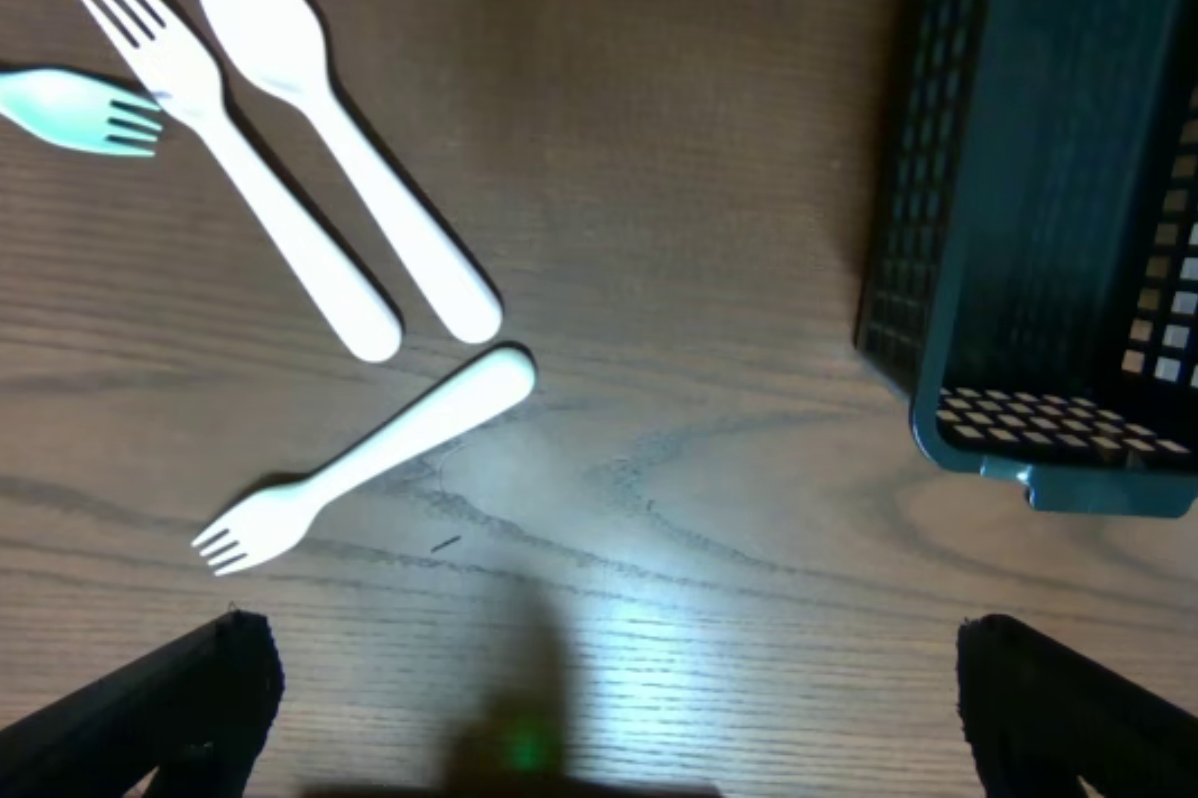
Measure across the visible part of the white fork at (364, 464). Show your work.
Actual size ≈ 15.9 cm
Opposite edges: (207, 559), (532, 364)
Apparent size = √((532 − 207)² + (559 − 364)²) = 379 px
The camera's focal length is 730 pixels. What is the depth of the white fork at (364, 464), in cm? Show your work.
Distance from the camera = focal length × actual size ÷ apparent size = 730 × 15.9 ÷ 379 = 30.6 cm
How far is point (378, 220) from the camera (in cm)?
27.5
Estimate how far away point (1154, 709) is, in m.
0.066
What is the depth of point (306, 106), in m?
0.262
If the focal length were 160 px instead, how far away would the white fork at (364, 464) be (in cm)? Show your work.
Distance from the camera = focal length × actual size ÷ apparent size = 160 × 15.9 ÷ 379 = 6.7 cm
